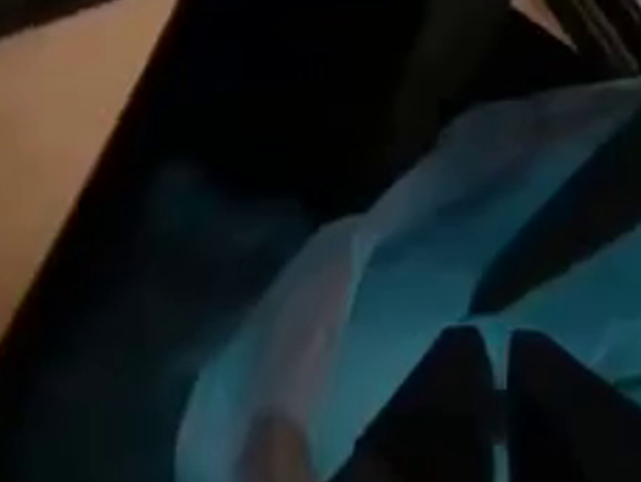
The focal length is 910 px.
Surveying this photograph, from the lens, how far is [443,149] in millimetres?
198

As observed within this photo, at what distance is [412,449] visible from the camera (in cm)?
7.2

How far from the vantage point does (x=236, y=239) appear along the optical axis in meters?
0.238

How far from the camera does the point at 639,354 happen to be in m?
0.204

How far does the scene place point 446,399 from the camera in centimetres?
8.2

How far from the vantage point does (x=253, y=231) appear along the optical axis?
0.237 metres

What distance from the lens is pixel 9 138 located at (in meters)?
0.468

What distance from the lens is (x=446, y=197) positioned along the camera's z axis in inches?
7.88
